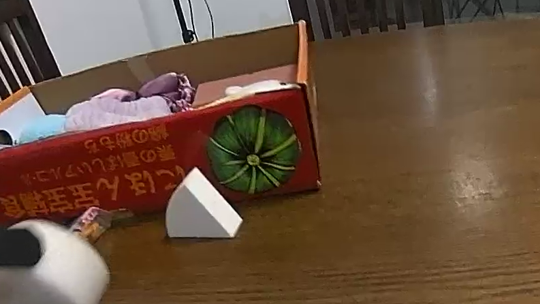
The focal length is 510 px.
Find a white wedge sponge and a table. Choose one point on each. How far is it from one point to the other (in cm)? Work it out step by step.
White wedge sponge: pixel (199, 215), depth ≈ 29.7 cm
Table: pixel (466, 191), depth ≈ 27.0 cm
Difference across the image ≈ 16.0 cm
Depth difference = 29.7 - 27.0 = 2.7 cm
Total distance = sqrt(difference across the image^2 + depth difference^2) = sqrt(16.0^2 + 2.7^2) = 16.2 cm
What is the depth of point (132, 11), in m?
1.917
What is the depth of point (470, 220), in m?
0.245
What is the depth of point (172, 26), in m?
1.994
